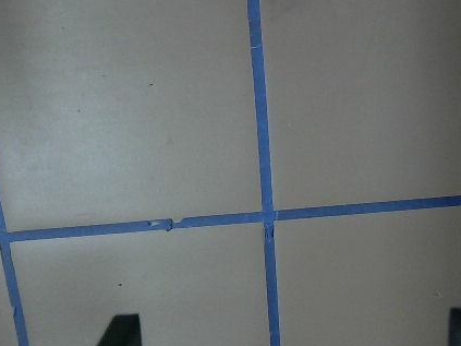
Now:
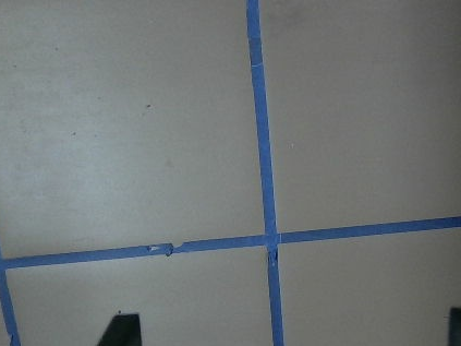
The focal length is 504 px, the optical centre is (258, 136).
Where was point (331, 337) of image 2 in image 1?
[325, 312]
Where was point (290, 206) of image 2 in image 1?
[286, 184]
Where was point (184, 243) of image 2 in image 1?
[184, 219]
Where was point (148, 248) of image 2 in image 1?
[149, 223]
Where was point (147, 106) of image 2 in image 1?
[150, 85]
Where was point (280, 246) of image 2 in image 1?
[276, 222]
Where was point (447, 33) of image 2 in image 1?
[440, 18]
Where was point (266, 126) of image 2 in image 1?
[264, 105]
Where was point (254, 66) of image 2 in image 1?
[254, 47]
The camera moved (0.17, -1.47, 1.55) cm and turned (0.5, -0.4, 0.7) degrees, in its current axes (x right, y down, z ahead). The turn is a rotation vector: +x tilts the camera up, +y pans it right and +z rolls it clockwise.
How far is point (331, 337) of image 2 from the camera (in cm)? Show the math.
Same point in image 1: (325, 312)
Lens distortion: small
Corrected for the turn = (325, 312) rotated by (-0.5, 0.4, -0.7) degrees = (331, 316)
Shift in y = 316 - 337 = -21 px
Pixels from centre = 316 - 136 = 180 px
Depth = (focal length × move down - pixels from centre × move ahead) / shift = (504 × (-1.47) - 180 × 1.55) / (-21) = (-740.88 - 279) / (-21) = -1019.88 / (-21) = 48.6 cm
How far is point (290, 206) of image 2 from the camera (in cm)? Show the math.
Same point in image 1: (286, 184)
Lens distortion: small
Corrected for the turn = (286, 184) rotated by (-0.5, 0.4, -0.7) degrees = (290, 188)
Shift in y = 188 - 206 = -18 px
Pixels from centre = 188 - 136 = 52 px
Depth = (focal length × move down - pixels from centre × move ahead) / shift = (504 × (-1.47) - 52 × 1.55) / (-18) = (-740.88 - 80.6) / (-18) = -821.48 / (-18) = 45.6 cm
